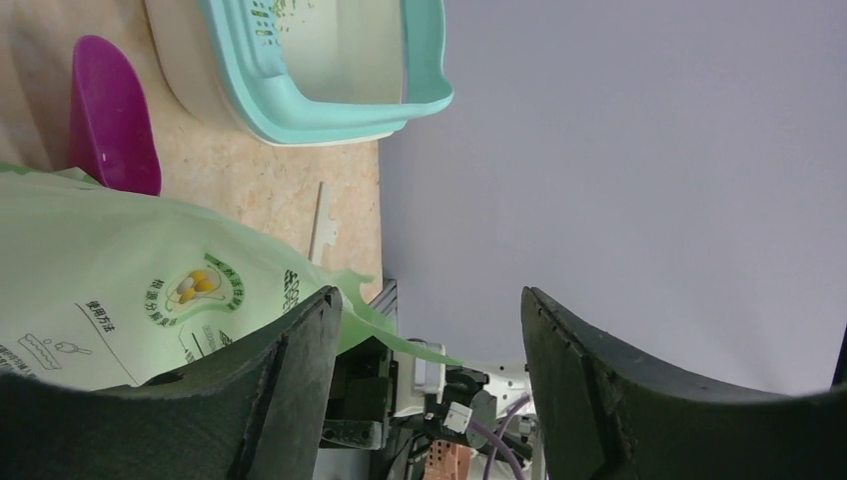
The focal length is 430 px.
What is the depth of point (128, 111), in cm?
32.4
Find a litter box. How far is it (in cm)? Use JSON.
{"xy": [319, 70], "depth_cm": 66.2}
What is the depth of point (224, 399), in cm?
6.5
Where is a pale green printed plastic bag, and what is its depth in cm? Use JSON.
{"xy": [145, 280], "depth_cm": 18.8}
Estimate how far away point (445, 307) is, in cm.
105.5
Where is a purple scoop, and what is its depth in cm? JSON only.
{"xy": [113, 149], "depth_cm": 33.5}
